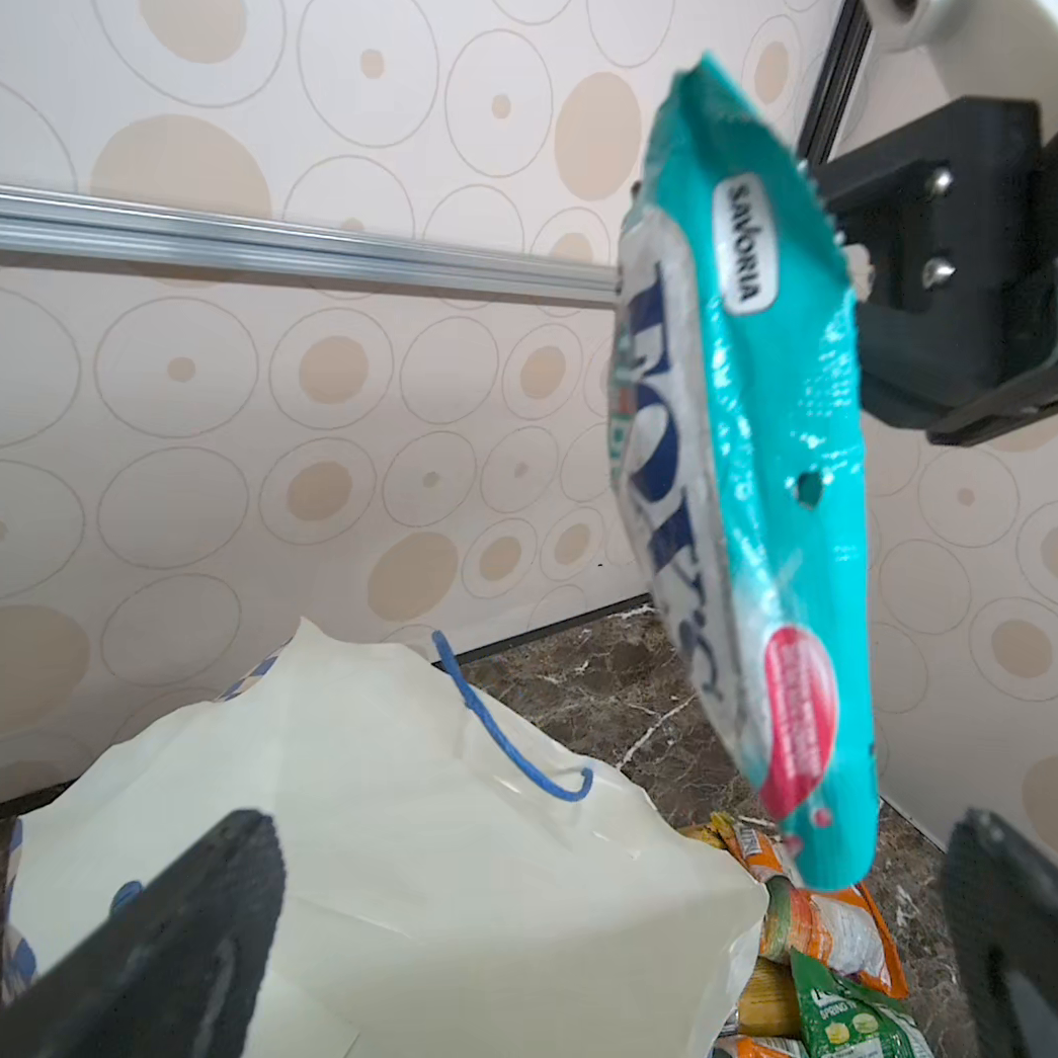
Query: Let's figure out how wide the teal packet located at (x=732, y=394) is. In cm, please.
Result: 4.3 centimetres
